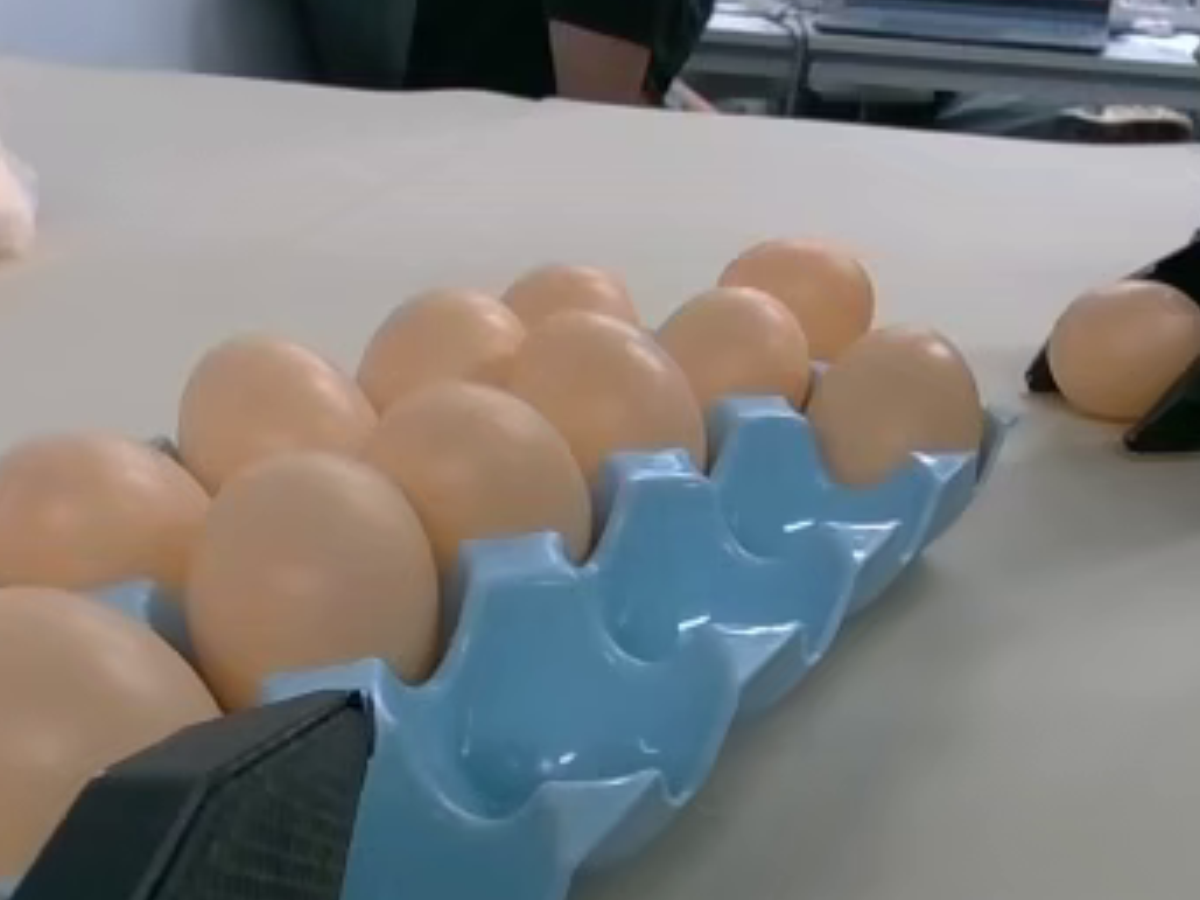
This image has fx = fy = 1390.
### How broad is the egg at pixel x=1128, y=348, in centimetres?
Just about 4.2 centimetres.

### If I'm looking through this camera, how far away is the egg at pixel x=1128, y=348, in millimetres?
Estimated at 385 millimetres.

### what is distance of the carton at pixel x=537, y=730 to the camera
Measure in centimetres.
The camera is 21.3 centimetres from the carton at pixel x=537, y=730.

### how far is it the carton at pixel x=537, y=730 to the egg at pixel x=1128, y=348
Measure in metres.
The distance is about 0.243 metres.

